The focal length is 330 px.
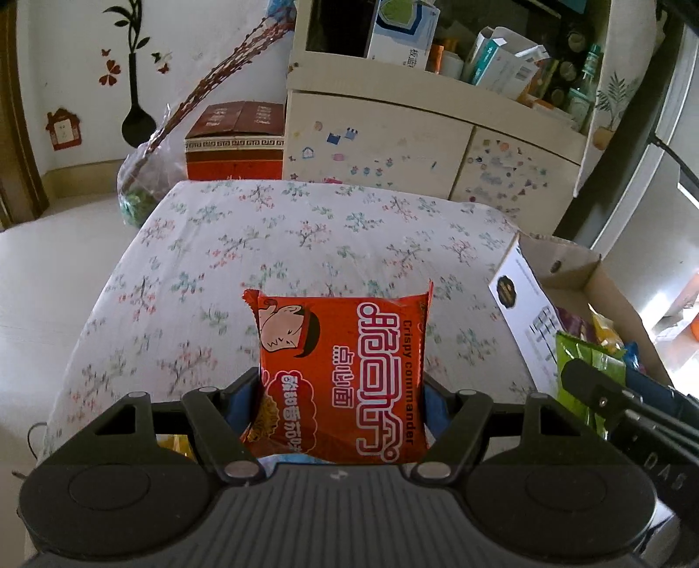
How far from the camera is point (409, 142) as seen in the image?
419 millimetres

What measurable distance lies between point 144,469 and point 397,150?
47.1 centimetres

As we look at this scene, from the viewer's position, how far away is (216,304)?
0.292 metres

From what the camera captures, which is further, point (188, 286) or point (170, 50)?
point (170, 50)

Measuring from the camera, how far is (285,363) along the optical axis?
0.399 feet

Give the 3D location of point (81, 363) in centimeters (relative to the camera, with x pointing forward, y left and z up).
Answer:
(22.5, 23.5, -5.7)

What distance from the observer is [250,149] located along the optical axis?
22.92 inches

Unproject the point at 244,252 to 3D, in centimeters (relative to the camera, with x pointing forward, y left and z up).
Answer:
(34.5, 10.4, 5.3)

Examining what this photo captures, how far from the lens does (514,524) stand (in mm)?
42

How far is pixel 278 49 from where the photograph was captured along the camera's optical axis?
0.629 meters

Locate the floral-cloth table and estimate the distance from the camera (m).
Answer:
(284, 244), 0.361 m

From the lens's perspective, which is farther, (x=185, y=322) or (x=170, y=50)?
(x=170, y=50)

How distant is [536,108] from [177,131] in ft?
2.615

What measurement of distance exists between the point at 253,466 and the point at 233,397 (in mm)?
46

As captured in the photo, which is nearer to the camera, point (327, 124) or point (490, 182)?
point (327, 124)

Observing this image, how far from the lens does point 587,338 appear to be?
274 mm

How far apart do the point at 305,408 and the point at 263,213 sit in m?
0.333

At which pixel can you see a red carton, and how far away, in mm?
(236,143), 567 mm

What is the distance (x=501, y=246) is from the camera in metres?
0.436
